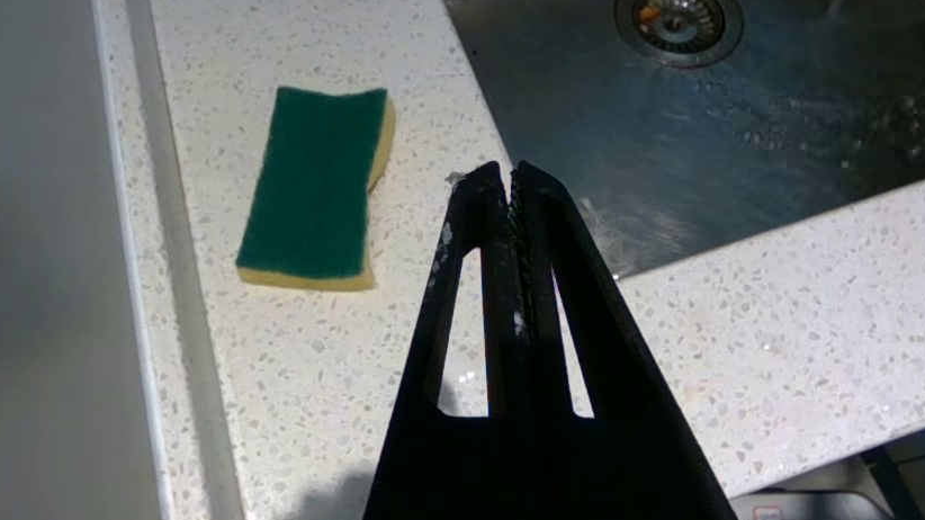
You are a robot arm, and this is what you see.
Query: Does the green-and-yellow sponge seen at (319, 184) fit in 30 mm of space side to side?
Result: no
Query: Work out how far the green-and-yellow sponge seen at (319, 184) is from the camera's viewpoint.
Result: around 14.5 in
